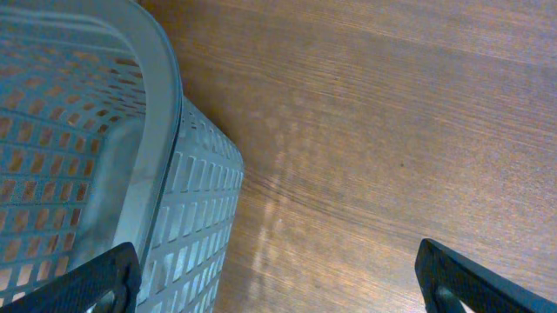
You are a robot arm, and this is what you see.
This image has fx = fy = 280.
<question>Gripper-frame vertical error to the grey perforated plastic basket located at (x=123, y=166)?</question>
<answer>Shift 132 mm down.</answer>
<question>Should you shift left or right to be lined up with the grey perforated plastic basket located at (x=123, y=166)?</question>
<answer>Confirmed: left.</answer>
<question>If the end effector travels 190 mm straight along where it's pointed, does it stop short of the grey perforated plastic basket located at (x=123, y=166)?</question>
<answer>yes</answer>
